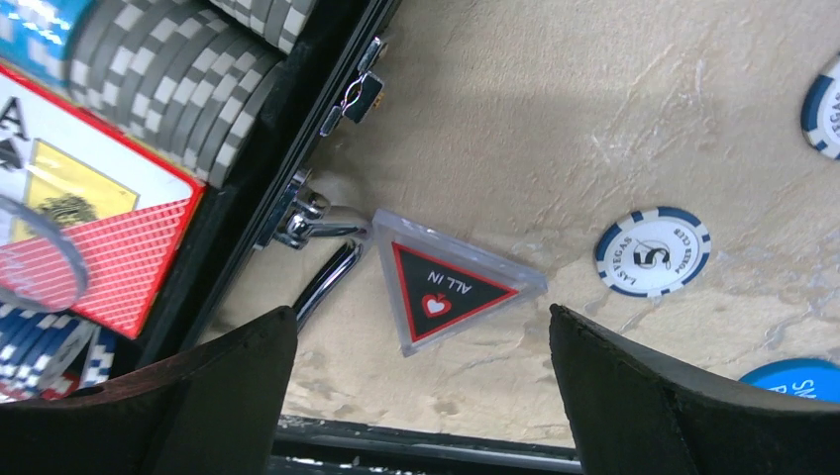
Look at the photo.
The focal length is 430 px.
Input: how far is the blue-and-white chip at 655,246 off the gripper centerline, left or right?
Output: 9 centimetres to the right, approximately.
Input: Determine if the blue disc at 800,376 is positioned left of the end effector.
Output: no
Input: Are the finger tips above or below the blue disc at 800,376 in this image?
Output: In the image, the finger tips are above the blue disc at 800,376.
